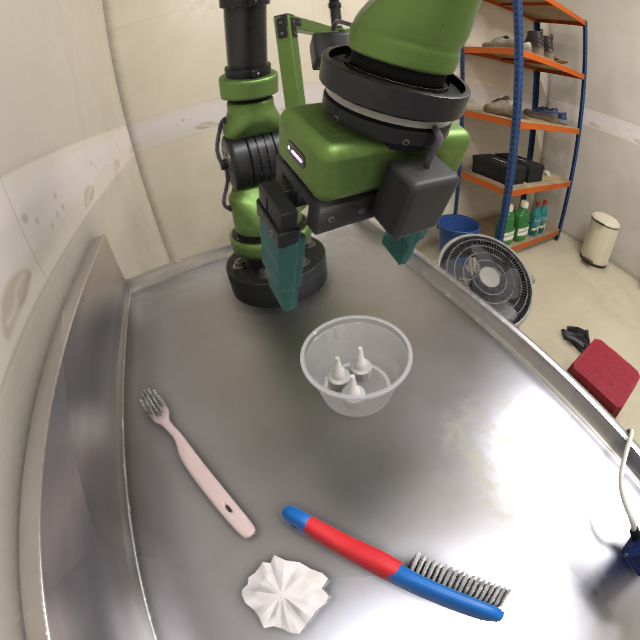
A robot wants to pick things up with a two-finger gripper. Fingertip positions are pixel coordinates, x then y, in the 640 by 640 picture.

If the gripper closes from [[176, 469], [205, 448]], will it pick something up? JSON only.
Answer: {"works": true}

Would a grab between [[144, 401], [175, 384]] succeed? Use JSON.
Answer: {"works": false, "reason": "off_balance"}

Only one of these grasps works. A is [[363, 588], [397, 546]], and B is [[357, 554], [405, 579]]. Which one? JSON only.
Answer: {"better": "A", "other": "too_narrow"}

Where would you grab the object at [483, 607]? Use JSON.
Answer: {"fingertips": [[376, 590], [400, 550]]}

